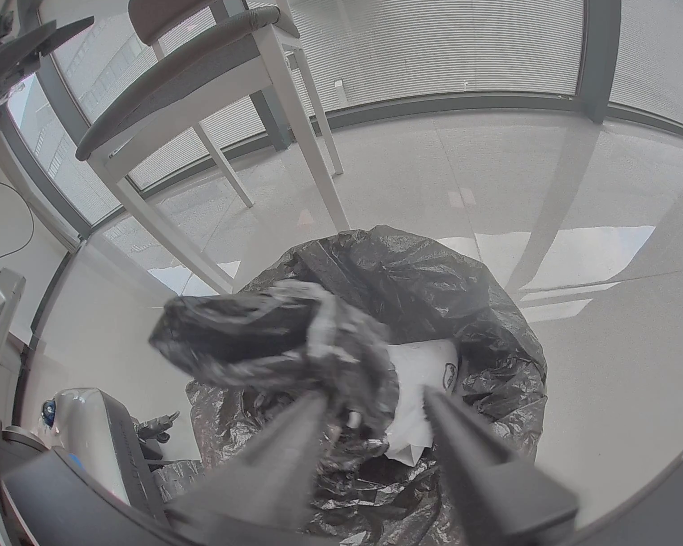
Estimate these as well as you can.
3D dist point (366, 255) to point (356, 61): 104.7cm
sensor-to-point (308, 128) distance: 28.0cm
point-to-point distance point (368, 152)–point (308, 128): 54.5cm
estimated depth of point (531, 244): 37.1cm
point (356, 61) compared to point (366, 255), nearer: point (366, 255)
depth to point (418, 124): 79.6cm
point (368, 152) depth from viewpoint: 75.4cm
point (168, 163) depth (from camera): 119.7cm
